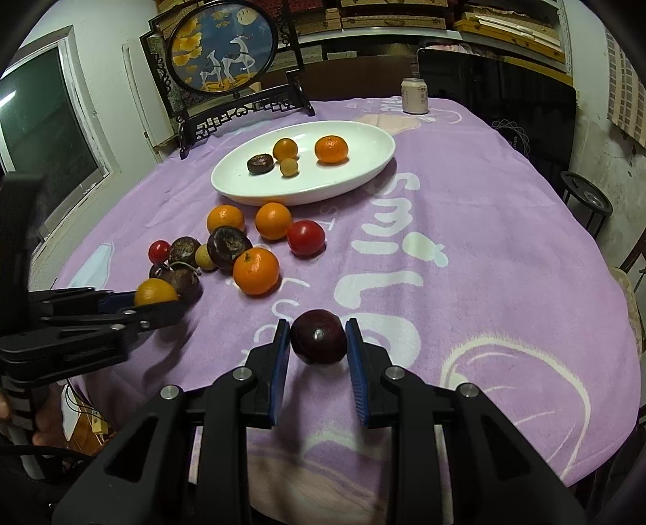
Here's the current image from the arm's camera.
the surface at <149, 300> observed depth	0.15 meters.
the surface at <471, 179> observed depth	0.25 meters.
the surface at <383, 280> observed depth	0.18 meters.
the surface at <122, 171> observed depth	1.04 meters.
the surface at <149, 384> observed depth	0.14 meters.
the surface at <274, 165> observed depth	0.35 meters.
